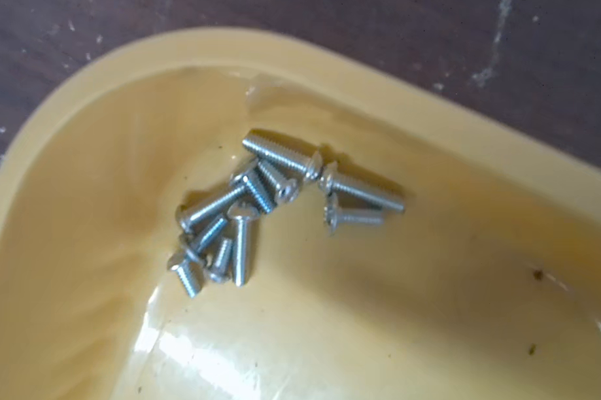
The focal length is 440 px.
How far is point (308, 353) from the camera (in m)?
0.137
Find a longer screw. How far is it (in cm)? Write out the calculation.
Location: (210, 205)
Edges: (179, 225), (236, 187)
Size in pixels = √((236 - 179)² + (225 - 187)²) = 69 px
True size ≈ 2.1 cm
Depth = focal length · true size / size in pixels = 440 · 2.1 / 69 = 13.4 cm
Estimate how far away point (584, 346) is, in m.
0.117
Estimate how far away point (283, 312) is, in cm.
13.8
